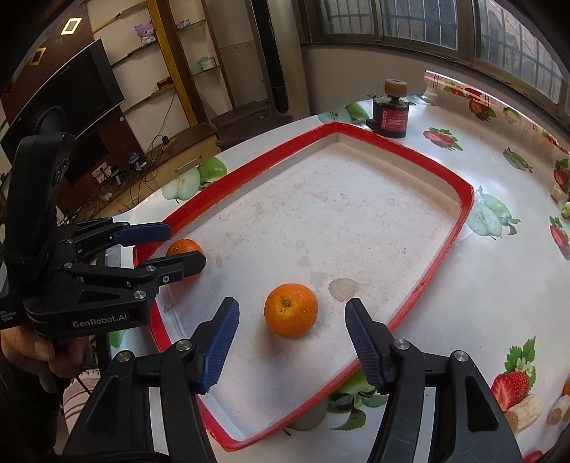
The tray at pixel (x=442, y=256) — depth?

It's 13.1 cm away.

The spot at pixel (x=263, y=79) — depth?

It's 155.6 cm away.

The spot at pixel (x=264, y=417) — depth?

It's 11.2 cm away.

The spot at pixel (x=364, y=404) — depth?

It's 10.9 cm away.

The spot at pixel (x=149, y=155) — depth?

It's 147.9 cm away.

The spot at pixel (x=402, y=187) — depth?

It's 21.0 cm away.

